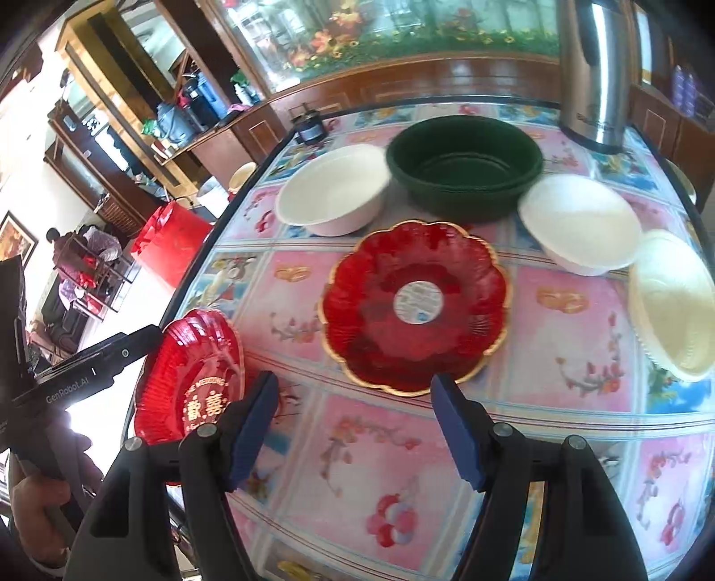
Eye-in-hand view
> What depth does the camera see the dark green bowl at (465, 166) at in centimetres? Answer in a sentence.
Relative to the camera, the dark green bowl at (465, 166) sits at a depth of 30.7 cm.
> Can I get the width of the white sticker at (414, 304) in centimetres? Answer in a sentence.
The white sticker at (414, 304) has a width of 4.5 cm.
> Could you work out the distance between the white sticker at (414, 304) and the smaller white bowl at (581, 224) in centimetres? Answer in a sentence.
The real-world distance between the white sticker at (414, 304) and the smaller white bowl at (581, 224) is approximately 20.1 cm.
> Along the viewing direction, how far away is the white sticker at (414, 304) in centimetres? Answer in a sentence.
The distance from the camera to the white sticker at (414, 304) is 24.1 cm.
